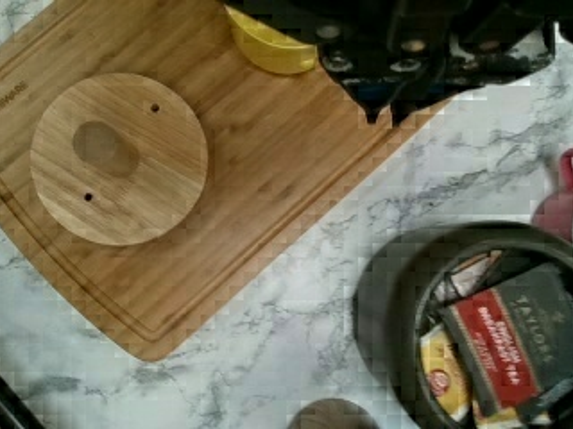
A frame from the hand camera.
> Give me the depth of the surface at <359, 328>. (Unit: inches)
19.3 inches
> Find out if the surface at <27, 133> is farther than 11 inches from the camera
yes
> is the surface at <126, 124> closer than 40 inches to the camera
yes
